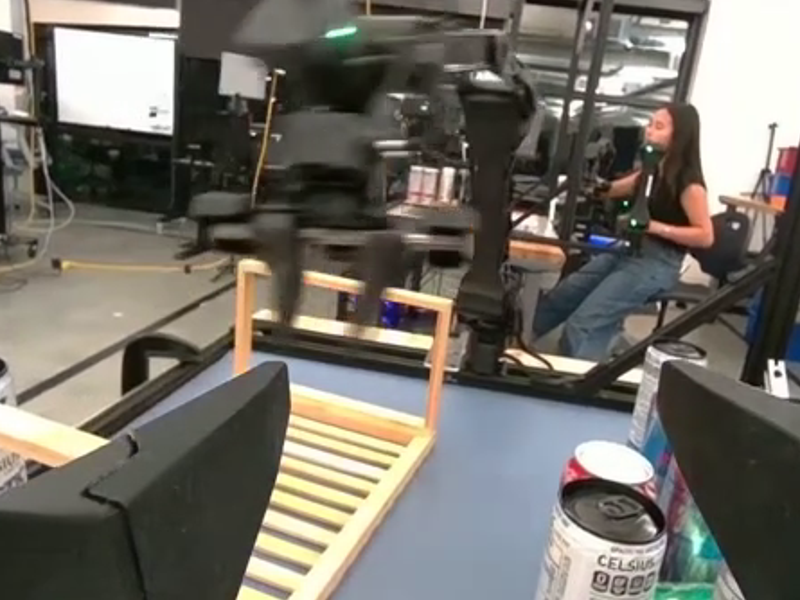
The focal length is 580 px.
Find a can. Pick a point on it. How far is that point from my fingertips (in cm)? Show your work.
Where the fingertips would meet: pixel (475, 386), depth: about 11.0 cm
Can: pixel (608, 523), depth: about 28.5 cm
Forward = object depth - fingertip depth = 28.5 - 11.0 = 17.5 cm
Right of the fingertips: about 8.2 cm
Down from the fingertips: about 9.8 cm
Total distance = sqrt(forward^2 + right^2 + down^2) = sqrt(17.5^2 + 8.2^2 + 9.8^2) = 21.7 cm
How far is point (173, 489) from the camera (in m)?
0.067
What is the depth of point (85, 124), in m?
3.181
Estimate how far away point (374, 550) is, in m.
0.477
